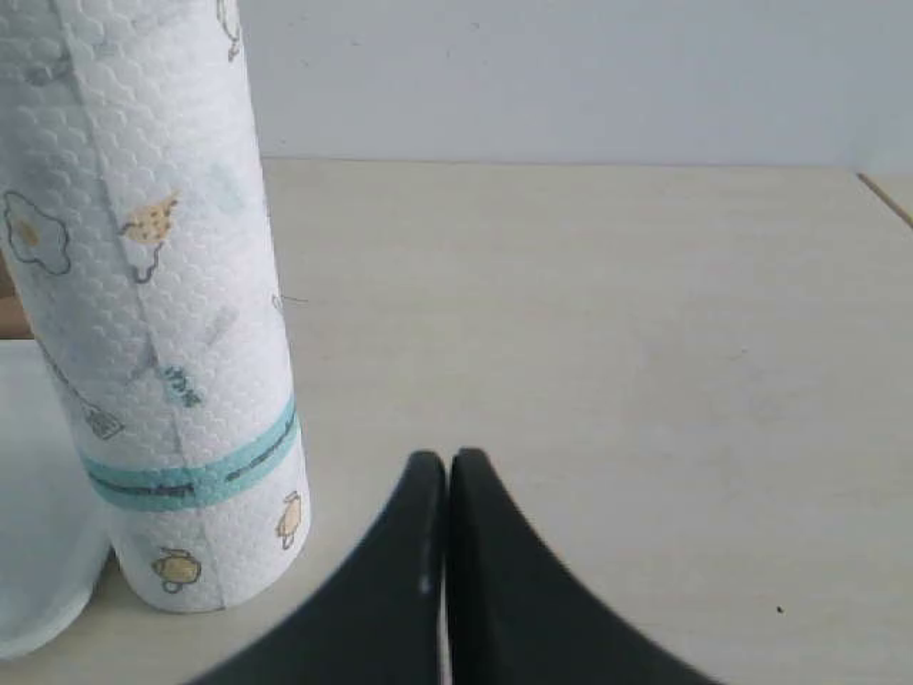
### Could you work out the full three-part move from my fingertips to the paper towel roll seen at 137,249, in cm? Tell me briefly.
8.9 centimetres to the left, 1.9 centimetres up and 9.5 centimetres forward.

